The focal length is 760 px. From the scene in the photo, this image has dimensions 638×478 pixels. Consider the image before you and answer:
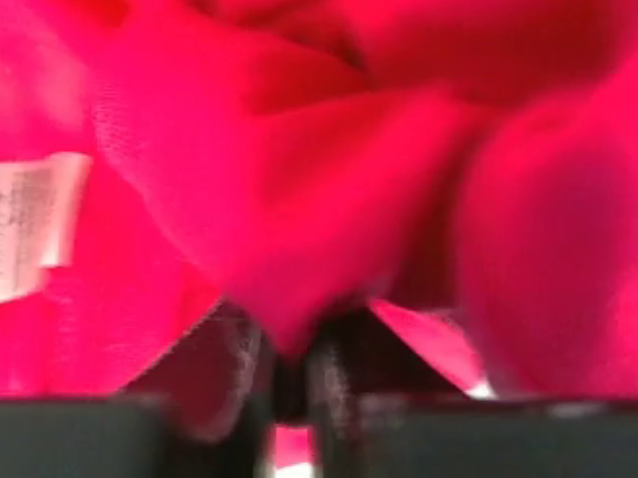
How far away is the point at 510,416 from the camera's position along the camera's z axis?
35mm

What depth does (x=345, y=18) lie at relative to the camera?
0.428 ft

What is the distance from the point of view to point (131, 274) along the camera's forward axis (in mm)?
174

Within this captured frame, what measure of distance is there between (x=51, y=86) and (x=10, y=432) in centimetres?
13.6

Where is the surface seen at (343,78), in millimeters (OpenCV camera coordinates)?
(4, -29, 134)

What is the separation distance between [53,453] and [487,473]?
0.061 feet

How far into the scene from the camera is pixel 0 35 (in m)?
0.151

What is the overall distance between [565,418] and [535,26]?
10.7 cm

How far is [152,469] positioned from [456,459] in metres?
0.013

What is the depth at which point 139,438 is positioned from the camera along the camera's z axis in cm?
3.4

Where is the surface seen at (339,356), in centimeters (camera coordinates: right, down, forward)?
(0.2, 1.4, 9.1)

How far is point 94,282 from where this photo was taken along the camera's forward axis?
17.6 centimetres

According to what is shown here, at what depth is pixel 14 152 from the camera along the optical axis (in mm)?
166

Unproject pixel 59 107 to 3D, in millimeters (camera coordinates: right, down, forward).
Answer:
(-55, -28, 159)

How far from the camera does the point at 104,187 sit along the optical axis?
0.170 m

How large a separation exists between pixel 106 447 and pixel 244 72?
103 millimetres

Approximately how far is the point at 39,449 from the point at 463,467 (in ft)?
0.060

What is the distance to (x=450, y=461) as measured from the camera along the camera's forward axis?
1.32 inches
